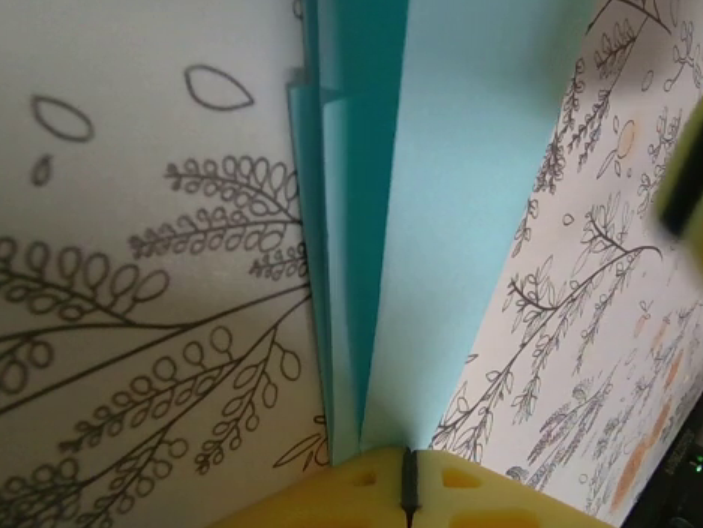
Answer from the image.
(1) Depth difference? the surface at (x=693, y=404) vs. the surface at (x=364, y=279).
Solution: Close to 0.311m.
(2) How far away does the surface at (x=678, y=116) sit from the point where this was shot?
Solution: Roughly 0.152m from the viewpoint.
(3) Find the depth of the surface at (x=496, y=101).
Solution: Close to 0.074m.
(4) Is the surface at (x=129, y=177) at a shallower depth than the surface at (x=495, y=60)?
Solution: Yes
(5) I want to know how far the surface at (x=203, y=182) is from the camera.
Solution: Around 0.054m.
